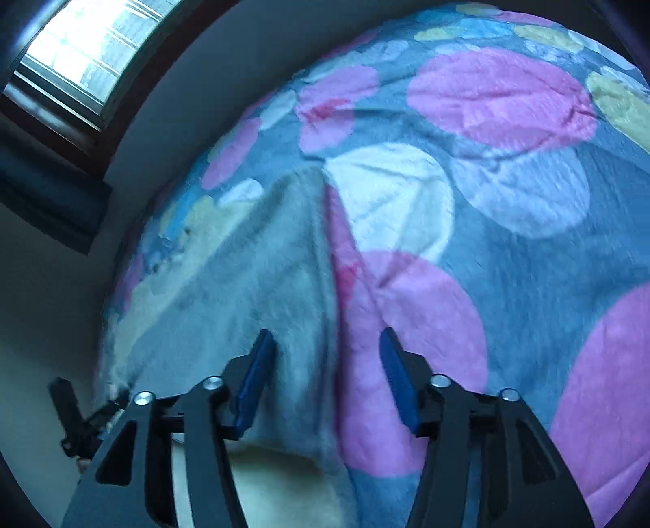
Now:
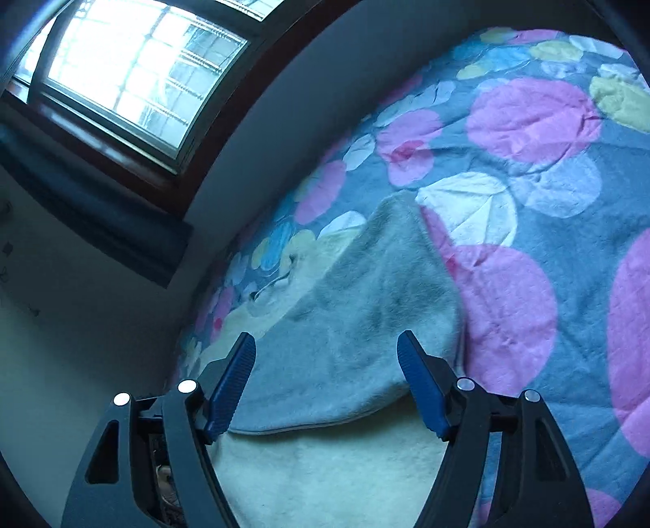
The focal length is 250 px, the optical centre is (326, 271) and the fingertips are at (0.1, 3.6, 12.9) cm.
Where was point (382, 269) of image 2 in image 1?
[259, 268]
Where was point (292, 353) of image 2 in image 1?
[176, 350]
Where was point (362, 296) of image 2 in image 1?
[235, 298]
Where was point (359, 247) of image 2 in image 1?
[245, 234]
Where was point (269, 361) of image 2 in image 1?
[159, 353]
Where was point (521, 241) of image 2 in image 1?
[454, 257]
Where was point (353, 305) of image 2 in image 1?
[227, 307]
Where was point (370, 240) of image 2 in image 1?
[259, 227]
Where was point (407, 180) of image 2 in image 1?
[319, 147]
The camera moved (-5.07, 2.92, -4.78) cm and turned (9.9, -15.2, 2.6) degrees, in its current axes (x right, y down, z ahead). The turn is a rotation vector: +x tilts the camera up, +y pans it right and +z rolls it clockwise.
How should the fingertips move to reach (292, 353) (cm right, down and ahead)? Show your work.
Match in image 1: (176, 350)
Lens distortion: too large to triangulate
Depth ≈ 27.3 cm
Right of the camera ≈ -3.8 cm
Down from the camera ≈ 9.4 cm
Offset = (right, down, depth) − fingertips = (-3.8, 9.4, 27.3) − (0.1, 3.6, 12.9) = (-3.9, 5.8, 14.4) cm
If I closed now, would that point be between the fingertips? no
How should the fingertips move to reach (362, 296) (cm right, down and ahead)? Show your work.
Match in image 1: (235, 298)
Lens distortion: too large to triangulate
Depth ≈ 22.0 cm
Right of the camera = (x − centre x) × depth / focal length = (362 − 326) × 22.0 / 250 = 3.2 cm
Down from the camera = (y − centre y) × depth / focal length = (296 − 271) × 22.0 / 250 = 2.2 cm
Offset = (right, down, depth) − fingertips = (3.2, 2.2, 22.0) − (0.1, 3.6, 12.9) = (3.1, -1.4, 9.1) cm
If I closed now, would that point be between the fingertips? no
